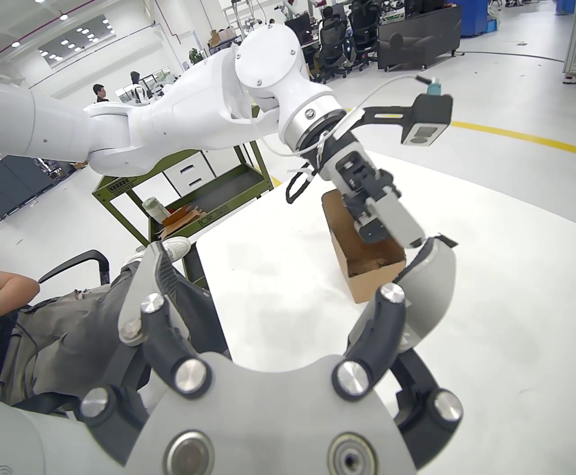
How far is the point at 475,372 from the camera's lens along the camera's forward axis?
23.9 centimetres

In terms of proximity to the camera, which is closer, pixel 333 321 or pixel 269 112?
pixel 269 112

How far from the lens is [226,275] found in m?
0.507

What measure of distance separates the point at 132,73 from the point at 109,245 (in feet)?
13.348

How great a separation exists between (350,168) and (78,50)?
21.148 feet

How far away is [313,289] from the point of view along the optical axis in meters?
0.406

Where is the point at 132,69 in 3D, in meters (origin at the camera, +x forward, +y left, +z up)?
(4.277, 3.077, 3.259)

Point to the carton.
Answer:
(363,270)

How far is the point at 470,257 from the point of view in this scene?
33.7 centimetres

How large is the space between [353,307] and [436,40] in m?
3.692

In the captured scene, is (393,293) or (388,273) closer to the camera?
(393,293)

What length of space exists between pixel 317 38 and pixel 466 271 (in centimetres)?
428.0

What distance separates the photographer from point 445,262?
0.080 m

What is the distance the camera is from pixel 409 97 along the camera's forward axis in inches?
86.57

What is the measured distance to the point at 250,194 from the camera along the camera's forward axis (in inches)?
40.74

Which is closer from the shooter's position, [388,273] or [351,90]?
[388,273]

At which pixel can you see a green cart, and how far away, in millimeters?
(226,190), 1163 millimeters

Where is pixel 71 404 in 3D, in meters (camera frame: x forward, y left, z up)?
(0.408, 0.448, -0.389)

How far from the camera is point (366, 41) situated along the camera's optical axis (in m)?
3.117
